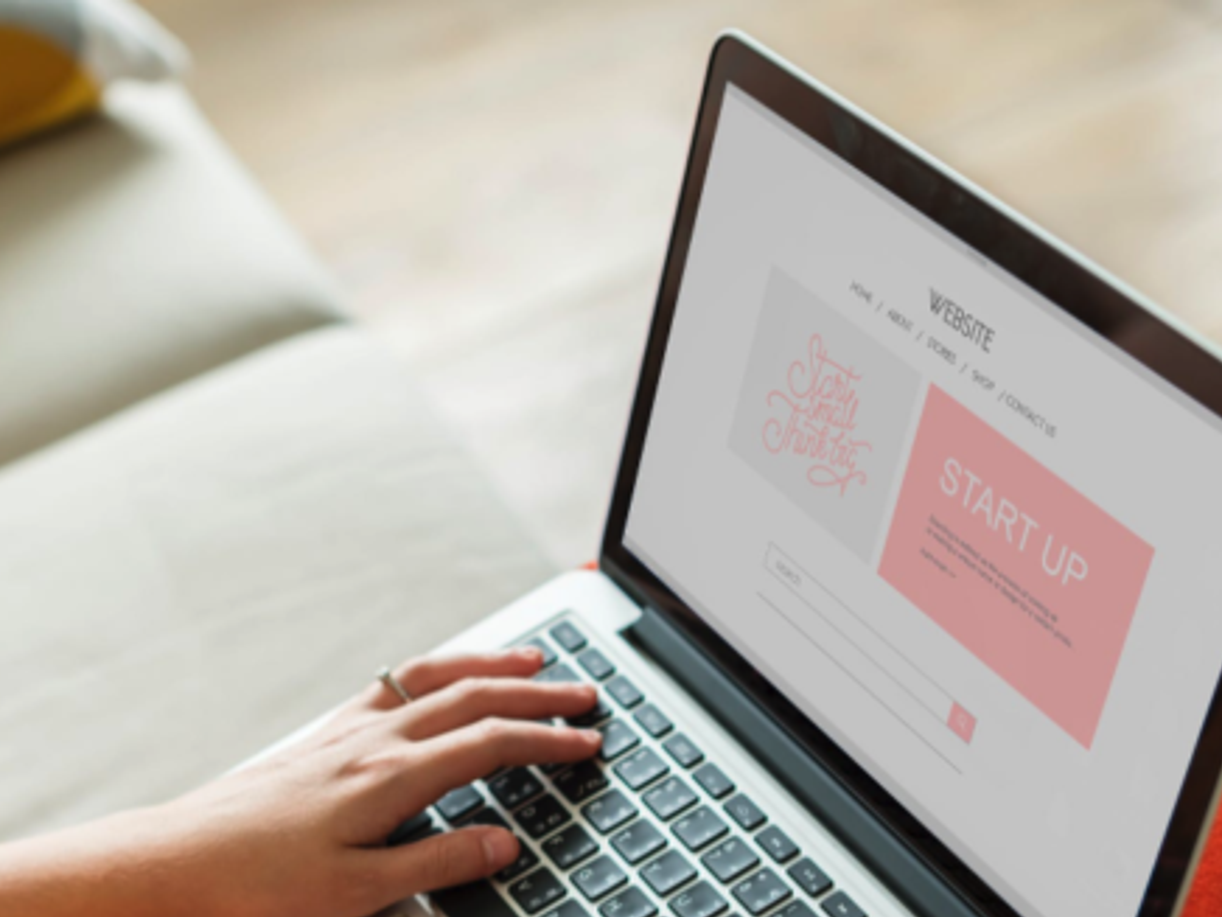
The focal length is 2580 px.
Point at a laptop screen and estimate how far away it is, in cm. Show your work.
Pixel: (951, 525)
Endpoints: (716, 130), (1153, 862)
Size in the image = sqrt((1153 - 716)^2 + (862 - 130)^2) = 853 px
Actual size: about 28.7 cm
Distance = focal length * actual size / size in the image = 2580 * 28.7 / 853 = 86.8 cm
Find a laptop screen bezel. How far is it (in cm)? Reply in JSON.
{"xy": [1088, 312], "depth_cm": 80.4}
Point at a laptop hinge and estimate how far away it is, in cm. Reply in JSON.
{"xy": [839, 809], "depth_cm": 94.4}
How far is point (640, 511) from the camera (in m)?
1.000
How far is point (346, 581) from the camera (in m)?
1.122
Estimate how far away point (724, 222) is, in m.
0.918
